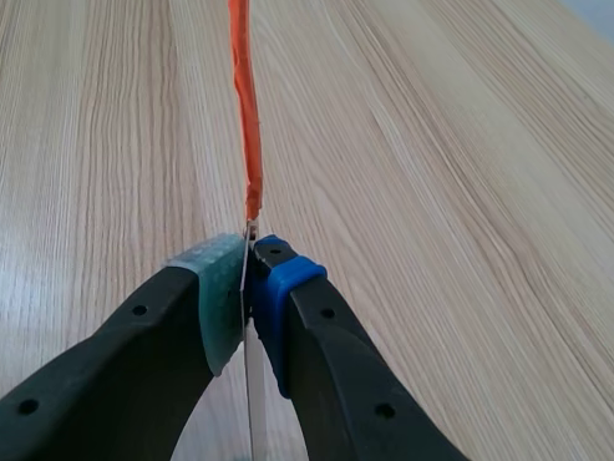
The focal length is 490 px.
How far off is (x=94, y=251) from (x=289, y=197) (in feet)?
0.419

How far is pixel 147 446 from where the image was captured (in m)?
0.083

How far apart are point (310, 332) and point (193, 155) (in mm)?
288

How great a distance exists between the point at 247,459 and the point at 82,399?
0.177 m

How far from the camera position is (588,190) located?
0.343 m

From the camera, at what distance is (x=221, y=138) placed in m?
0.362

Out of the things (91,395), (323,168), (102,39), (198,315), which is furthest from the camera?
(102,39)

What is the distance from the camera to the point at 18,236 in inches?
11.75

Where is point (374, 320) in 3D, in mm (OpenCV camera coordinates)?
(37, 50, 270)

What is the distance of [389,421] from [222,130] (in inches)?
12.99

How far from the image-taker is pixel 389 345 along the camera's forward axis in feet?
0.857

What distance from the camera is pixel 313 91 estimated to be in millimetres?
403

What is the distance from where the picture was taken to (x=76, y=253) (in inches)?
11.49

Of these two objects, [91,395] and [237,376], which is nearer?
[91,395]

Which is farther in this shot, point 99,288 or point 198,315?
point 99,288

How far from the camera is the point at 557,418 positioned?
0.240 meters

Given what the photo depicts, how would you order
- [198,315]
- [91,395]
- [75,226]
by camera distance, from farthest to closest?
[75,226] → [198,315] → [91,395]

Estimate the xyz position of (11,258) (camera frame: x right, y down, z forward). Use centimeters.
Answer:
(-17.9, 1.7, 28.8)

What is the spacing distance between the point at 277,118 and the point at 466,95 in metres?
0.159

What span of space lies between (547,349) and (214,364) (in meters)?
0.218

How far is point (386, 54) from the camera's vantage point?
44.2cm

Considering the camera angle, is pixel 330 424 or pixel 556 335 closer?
pixel 330 424

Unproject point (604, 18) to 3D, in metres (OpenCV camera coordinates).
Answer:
(0.376, -0.269, 0.625)
